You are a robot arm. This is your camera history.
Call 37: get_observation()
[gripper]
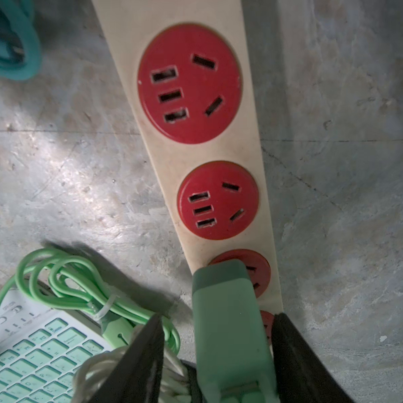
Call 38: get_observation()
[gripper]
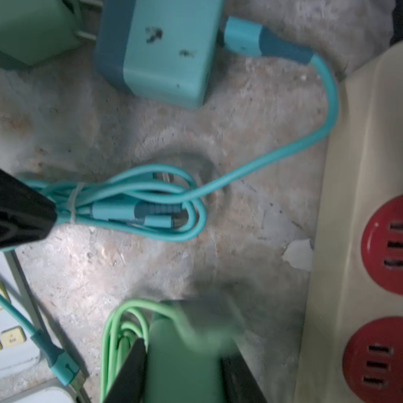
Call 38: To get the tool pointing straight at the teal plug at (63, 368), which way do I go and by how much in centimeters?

Left by 6.5 cm; down by 4.6 cm.

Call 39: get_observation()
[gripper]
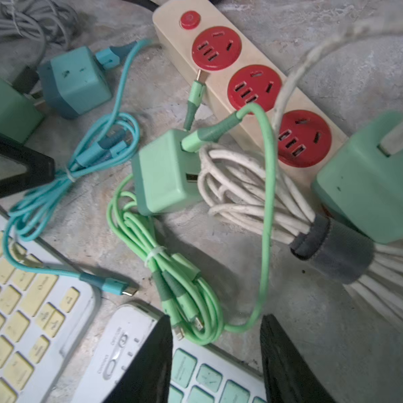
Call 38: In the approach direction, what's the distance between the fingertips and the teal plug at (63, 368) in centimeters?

Around 2.4 cm.

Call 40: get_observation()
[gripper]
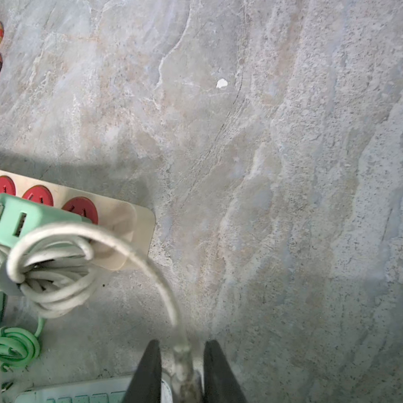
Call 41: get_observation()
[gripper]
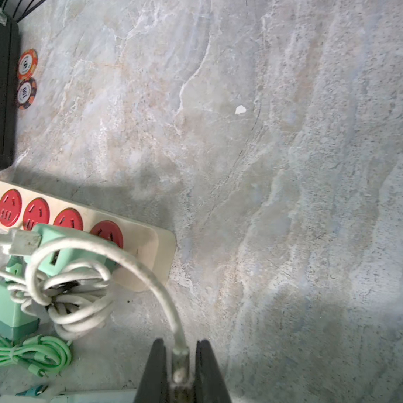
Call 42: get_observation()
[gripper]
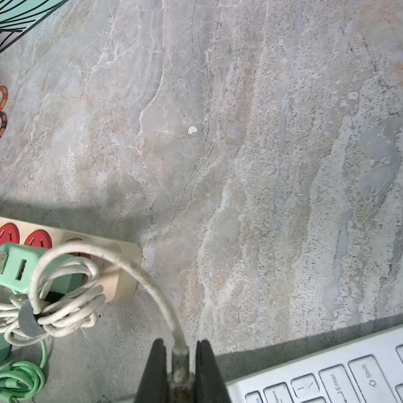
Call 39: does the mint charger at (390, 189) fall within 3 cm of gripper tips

Nope.

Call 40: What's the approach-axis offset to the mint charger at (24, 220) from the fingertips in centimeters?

Around 6.0 cm.

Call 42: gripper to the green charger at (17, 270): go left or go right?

Left.

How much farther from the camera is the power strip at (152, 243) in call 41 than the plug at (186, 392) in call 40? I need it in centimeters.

10.9 cm.

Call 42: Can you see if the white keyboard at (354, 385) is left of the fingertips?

Nope.

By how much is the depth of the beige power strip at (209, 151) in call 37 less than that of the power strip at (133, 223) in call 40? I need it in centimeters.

8.5 cm.

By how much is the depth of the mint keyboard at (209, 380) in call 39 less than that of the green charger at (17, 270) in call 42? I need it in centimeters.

2.8 cm.

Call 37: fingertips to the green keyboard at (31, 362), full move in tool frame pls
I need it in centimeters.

Left by 14.2 cm; down by 9.6 cm; forward by 4.0 cm.

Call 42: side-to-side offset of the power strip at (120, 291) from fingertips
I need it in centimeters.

Left by 4.7 cm.

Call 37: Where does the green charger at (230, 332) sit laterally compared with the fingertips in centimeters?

Right by 0.6 cm.

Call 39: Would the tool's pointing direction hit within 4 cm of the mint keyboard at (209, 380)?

Nope.

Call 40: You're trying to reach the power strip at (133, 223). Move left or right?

Left.

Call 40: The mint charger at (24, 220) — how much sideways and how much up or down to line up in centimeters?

Left by 8.8 cm; up by 2.2 cm.

